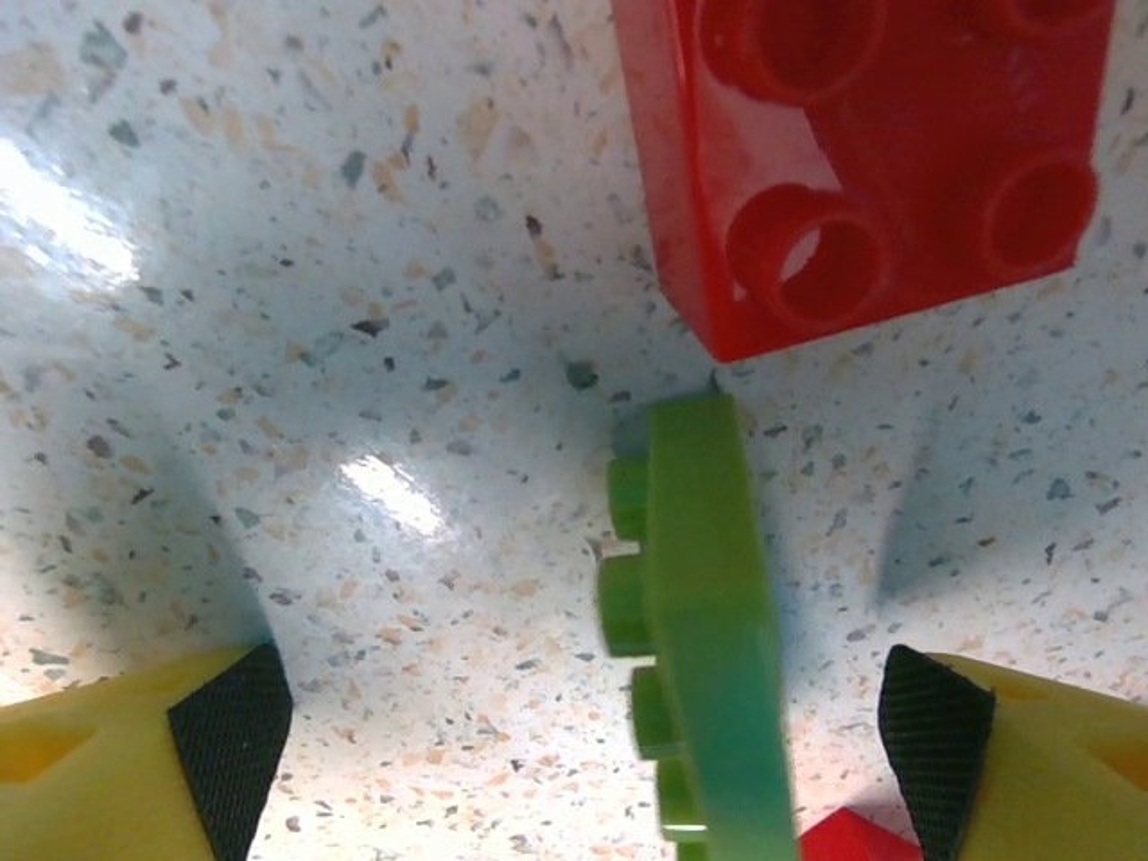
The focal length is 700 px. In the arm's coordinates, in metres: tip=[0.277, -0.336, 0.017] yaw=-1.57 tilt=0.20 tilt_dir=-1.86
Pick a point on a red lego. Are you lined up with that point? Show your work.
Red lego: at (879, 162)
Going straight down, the gripper lands at: (575, 651)
Gap right in the image ~ 0.020 m
Gap up in the image ~ 0.067 m
Image right, in the arm's axes = (cos(yaw), sin(yaw)) = (cos(-1.57), sin(-1.57)) = (0.001, -1.000)
Image up, in the arm's axes = (-sin(yaw), cos(yaw)) = (1.000, 0.001)
Move = gap right * image right + gap up * image up = 0.020 * (0.001, -1.000) + 0.067 * (1.000, 0.001) = (0.067, -0.020) m
Goal = tip + move = (0.277, -0.336) + (0.067, -0.020) = (0.344, -0.356) m
Length of the move = sqrt(0.067**2 + (-0.020)**2) = 0.070 m
Lined up (within 0.02 m)? 0.070 >= 0.02, so no
